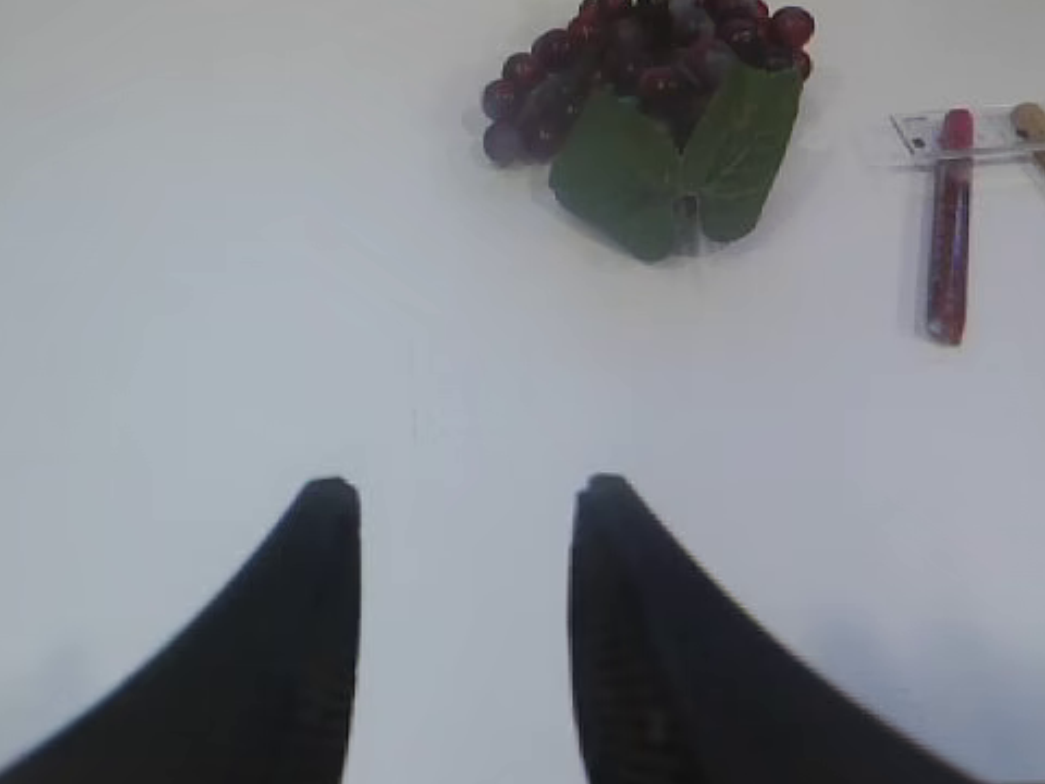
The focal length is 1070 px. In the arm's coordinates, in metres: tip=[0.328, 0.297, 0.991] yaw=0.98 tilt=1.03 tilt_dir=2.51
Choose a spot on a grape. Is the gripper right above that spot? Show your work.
Grape: at (662, 55)
Where the gripper would land: below the image
Error right in the image: about 0.104 m
Error up in the image: about 0.317 m
Image right, in the arm's axes = (cos(yaw), sin(yaw)) = (cos(0.98), sin(0.98)) = (0.557, 0.830)
Image up, in the arm's axes = (-sin(yaw), cos(yaw)) = (-0.830, 0.557)
Move = error right * image right + error up * image up = 0.104 * (0.557, 0.830) + 0.317 * (-0.830, 0.557) = (-0.205, 0.263) m
New position = tip + move = (0.328, 0.297) + (-0.205, 0.263) = (0.123, 0.560) m
Length of the move = sqrt((-0.205)^2 + 0.263^2) = 0.333 m
Lined up (within 0.02 m)? 0.333 >= 0.02, so no
